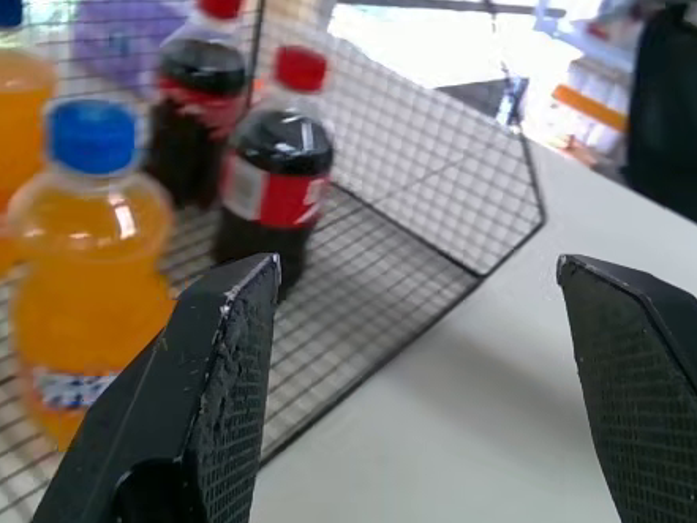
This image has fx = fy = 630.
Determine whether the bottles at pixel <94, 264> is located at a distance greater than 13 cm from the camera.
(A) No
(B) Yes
B
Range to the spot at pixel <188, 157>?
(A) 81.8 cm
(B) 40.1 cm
B
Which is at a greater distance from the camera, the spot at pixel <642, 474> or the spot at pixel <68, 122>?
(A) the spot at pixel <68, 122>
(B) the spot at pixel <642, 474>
A
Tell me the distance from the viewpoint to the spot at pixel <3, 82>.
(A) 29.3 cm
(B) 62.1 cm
A
